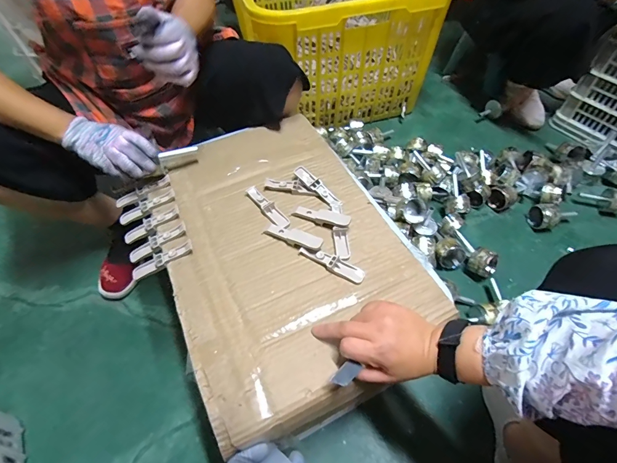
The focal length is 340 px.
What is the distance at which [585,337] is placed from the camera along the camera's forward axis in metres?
0.291

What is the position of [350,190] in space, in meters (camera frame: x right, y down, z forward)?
(0.073, -0.070, 0.589)

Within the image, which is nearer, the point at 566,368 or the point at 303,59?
the point at 566,368

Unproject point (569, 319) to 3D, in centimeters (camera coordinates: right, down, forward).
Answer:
(23.8, 8.0, 31.2)

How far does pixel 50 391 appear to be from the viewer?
0.682m

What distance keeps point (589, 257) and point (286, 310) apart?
35.8 centimetres

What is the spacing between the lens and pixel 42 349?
73.4 cm

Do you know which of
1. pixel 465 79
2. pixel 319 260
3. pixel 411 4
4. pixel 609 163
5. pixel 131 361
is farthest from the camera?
pixel 465 79

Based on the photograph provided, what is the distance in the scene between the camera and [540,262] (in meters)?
0.830

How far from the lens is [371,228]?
1.781ft

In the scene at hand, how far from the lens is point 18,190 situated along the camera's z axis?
0.589 meters

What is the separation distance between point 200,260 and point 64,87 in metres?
0.481

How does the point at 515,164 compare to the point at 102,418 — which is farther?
the point at 515,164

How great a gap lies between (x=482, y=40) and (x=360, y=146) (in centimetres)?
59.5

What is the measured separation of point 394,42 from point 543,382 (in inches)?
38.27

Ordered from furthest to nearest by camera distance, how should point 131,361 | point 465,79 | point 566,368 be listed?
point 465,79 > point 131,361 > point 566,368

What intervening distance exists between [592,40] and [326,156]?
2.841ft

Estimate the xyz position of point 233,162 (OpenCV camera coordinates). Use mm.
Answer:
(-139, -128, 638)

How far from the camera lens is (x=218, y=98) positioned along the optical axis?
69.0 centimetres

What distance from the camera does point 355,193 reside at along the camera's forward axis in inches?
23.01

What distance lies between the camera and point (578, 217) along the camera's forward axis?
92.5 centimetres

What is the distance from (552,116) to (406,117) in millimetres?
484
